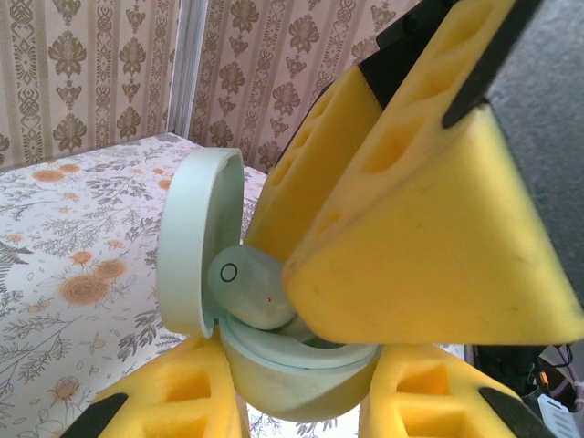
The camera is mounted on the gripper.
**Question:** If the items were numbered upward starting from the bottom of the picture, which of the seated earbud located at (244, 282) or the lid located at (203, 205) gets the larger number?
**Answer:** the lid

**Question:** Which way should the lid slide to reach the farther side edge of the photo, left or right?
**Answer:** right

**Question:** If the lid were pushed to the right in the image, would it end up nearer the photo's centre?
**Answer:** yes

